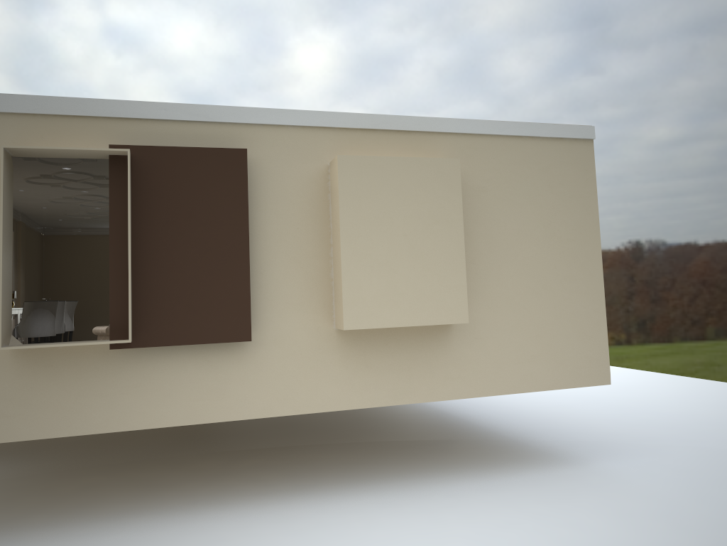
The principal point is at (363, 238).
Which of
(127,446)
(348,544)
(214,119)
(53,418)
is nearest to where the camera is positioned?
(348,544)

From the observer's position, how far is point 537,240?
569cm

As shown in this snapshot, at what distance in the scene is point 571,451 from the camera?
20.5ft

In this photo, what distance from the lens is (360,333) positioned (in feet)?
16.8

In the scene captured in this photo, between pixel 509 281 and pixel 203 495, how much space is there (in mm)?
3192

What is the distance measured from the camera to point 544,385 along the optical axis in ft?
18.3

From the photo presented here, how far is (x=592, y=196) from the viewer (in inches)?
233

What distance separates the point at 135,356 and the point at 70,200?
5317 millimetres

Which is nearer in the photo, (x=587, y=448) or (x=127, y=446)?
(x=587, y=448)

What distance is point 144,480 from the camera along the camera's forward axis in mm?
5825

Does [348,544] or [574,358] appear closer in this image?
[348,544]

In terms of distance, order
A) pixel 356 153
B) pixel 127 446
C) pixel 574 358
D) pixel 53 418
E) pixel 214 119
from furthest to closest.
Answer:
pixel 127 446, pixel 574 358, pixel 356 153, pixel 214 119, pixel 53 418

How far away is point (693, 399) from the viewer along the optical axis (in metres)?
8.71

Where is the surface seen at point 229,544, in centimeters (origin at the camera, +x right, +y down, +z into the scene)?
(-89, 204, 420)

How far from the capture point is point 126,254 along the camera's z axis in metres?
4.53

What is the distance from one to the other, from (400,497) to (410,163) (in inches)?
106

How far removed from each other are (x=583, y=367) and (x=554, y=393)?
14.0ft

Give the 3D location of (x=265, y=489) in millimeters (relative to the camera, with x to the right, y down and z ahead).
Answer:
(-837, 2143, 5393)

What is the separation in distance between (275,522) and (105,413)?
146cm

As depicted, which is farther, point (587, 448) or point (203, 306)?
point (587, 448)

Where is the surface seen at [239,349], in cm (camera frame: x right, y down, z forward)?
(-95, 84, 482)

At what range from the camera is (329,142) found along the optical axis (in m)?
5.20

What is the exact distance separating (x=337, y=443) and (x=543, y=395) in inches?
156
